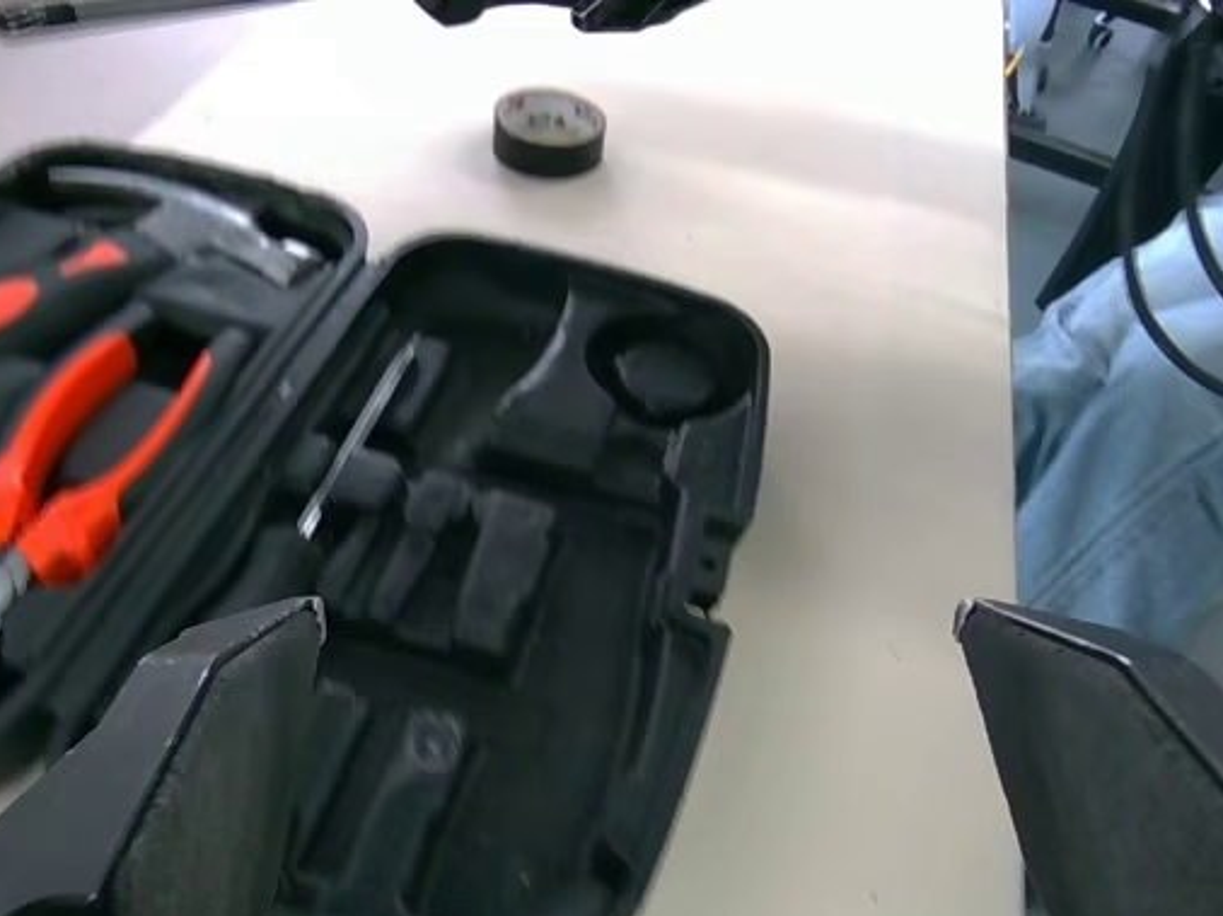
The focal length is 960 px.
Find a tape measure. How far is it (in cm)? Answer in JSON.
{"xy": [549, 131], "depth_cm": 42.8}
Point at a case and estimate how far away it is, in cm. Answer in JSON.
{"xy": [516, 557], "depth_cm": 26.1}
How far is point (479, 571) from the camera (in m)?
0.256
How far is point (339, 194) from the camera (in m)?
0.401
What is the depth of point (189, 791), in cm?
6.8
